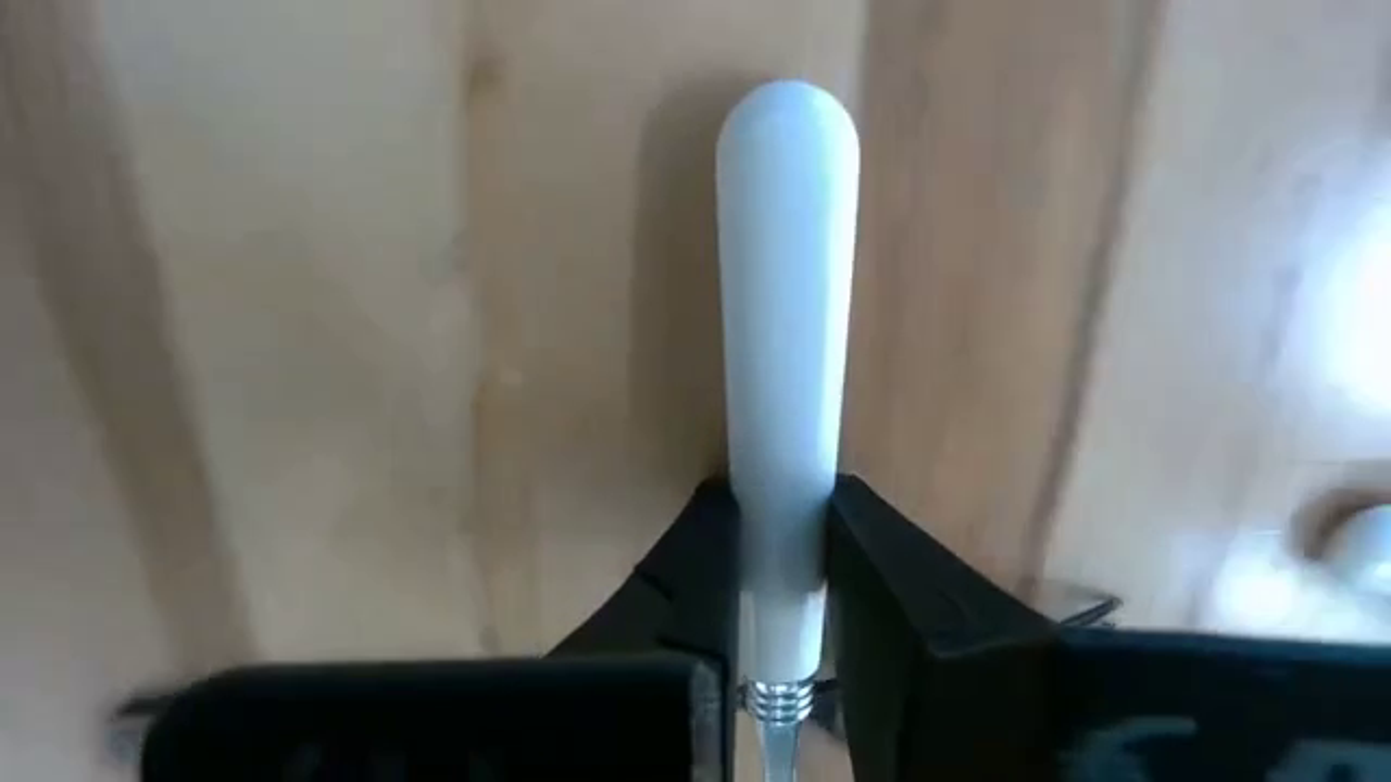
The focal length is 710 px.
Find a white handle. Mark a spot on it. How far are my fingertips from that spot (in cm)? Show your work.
Where the fingertips would meet: pixel (777, 510), depth ≈ 10.9 cm
White handle: pixel (785, 329), depth ≈ 8.6 cm
Forward = object depth - fingertip depth = 8.6 - 10.9 = -2.3 cm
Right of the fingertips ≈ -0.1 cm
Down from the fingertips ≈ -2.6 cm
Straight-line distance = √(forward² + right² + down²) = √((-2.3)² + (-0.1)² + (-2.6)²) = 3.5 cm
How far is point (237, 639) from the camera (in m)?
0.106
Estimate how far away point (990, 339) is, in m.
0.105
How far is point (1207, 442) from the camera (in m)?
0.119
